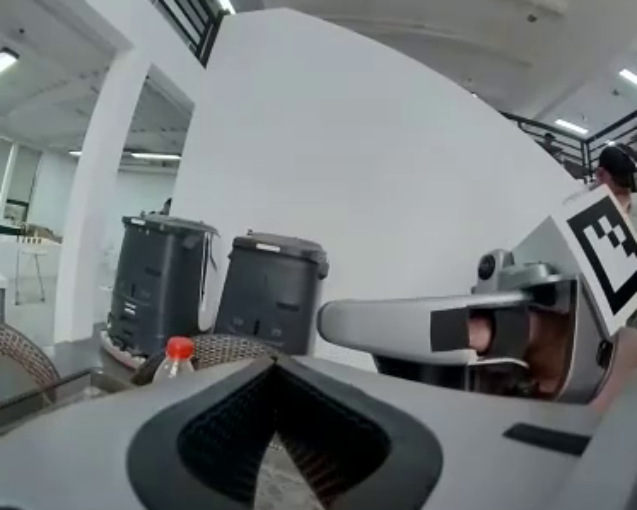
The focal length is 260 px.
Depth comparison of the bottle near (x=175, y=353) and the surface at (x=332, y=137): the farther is the surface at (x=332, y=137).
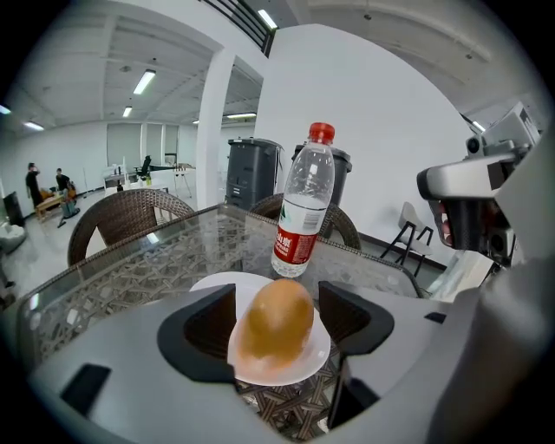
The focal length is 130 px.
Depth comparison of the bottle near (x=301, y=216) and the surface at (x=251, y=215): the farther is the surface at (x=251, y=215).
